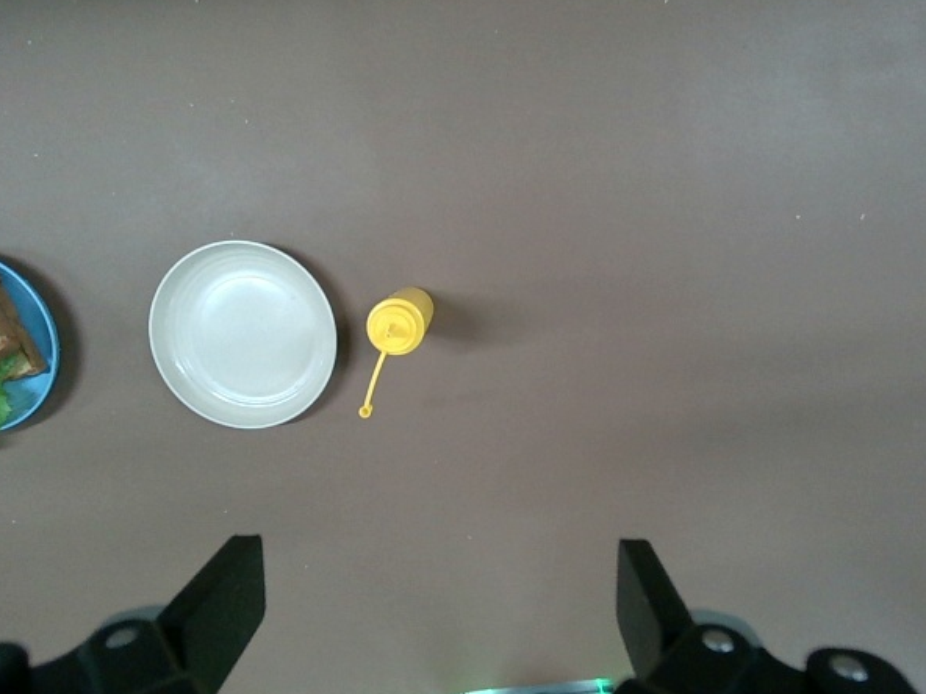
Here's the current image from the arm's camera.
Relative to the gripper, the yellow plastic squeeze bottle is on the left.
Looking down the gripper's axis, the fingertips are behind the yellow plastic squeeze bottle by 13 inches.
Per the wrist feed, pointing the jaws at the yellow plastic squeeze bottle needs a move up.
